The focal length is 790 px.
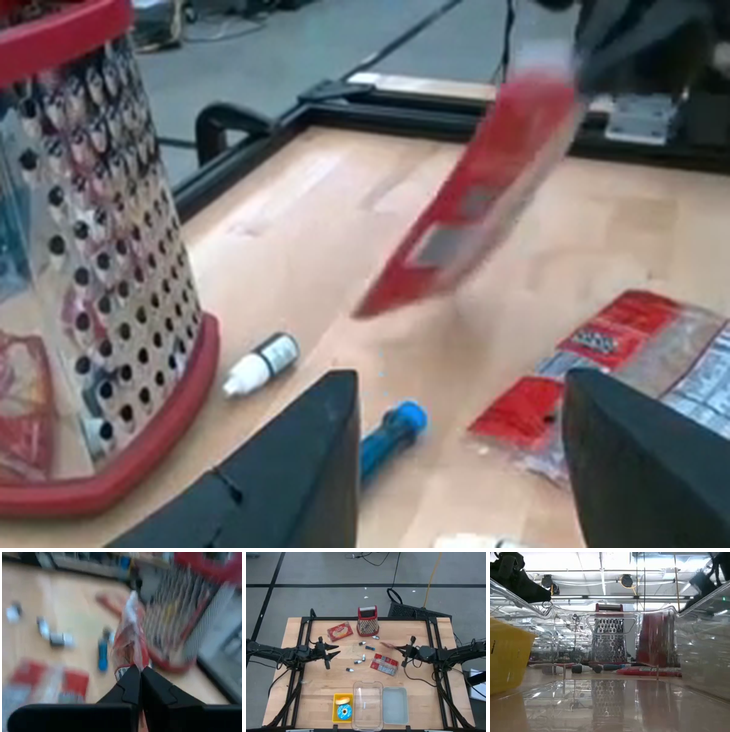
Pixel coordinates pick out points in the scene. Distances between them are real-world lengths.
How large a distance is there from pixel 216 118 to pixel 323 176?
4.99 inches

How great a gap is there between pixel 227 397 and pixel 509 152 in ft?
0.628

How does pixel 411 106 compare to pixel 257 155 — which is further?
pixel 411 106

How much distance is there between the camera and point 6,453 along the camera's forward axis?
0.335m

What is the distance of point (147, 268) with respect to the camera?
0.355 metres

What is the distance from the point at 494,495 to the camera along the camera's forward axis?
35.6 cm

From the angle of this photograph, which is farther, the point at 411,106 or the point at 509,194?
the point at 411,106

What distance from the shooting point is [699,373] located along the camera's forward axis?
40.2cm

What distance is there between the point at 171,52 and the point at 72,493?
14.120ft

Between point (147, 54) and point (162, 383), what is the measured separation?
4252 millimetres

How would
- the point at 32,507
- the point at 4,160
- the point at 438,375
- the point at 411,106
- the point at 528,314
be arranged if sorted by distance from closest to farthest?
the point at 4,160 → the point at 32,507 → the point at 438,375 → the point at 528,314 → the point at 411,106

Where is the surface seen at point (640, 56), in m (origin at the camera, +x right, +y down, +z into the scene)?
(0.143, -0.112, 0.403)

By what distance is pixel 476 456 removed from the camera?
37.8cm

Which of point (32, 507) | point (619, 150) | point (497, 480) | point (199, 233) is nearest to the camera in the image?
point (32, 507)

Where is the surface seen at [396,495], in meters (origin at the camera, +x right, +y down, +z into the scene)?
(0.014, 0.099, 0.358)

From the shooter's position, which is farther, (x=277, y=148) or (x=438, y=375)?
(x=277, y=148)

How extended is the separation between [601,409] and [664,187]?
587mm

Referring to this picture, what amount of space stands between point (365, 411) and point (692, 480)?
34.1 centimetres

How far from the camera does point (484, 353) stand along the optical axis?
447mm

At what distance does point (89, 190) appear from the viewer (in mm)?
312

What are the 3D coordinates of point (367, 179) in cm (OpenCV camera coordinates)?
(0.2, -7.9, 66.0)

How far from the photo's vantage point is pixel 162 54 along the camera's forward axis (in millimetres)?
4284

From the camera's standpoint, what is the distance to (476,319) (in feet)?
1.565
